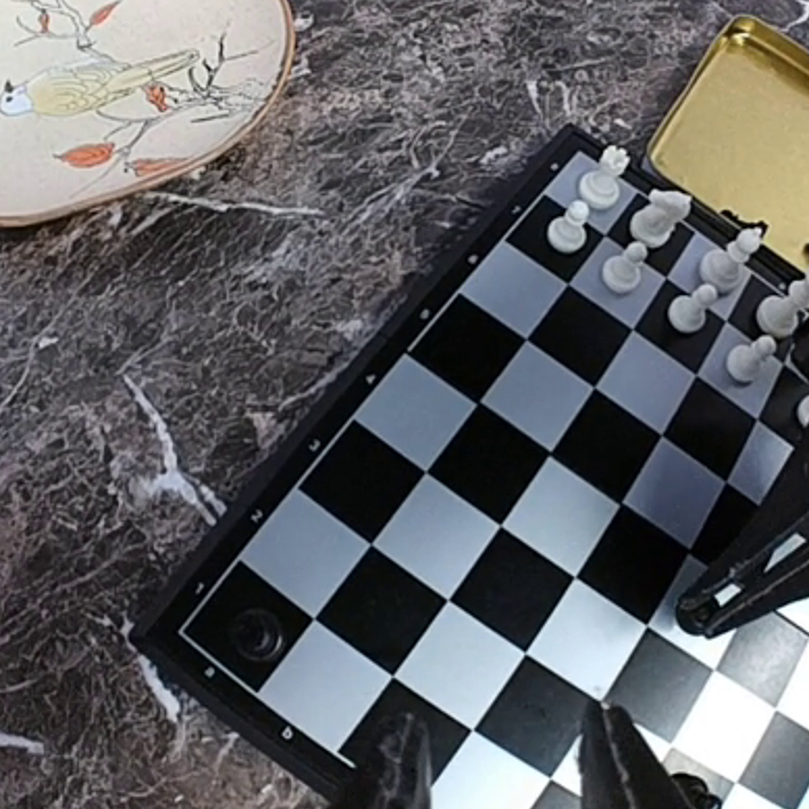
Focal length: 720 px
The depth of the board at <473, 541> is 23.7 centimetres.
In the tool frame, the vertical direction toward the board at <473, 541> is down.
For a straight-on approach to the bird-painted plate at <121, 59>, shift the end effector 18.5 centimetres left and 10.2 centimetres up.
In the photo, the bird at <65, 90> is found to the left of the gripper.
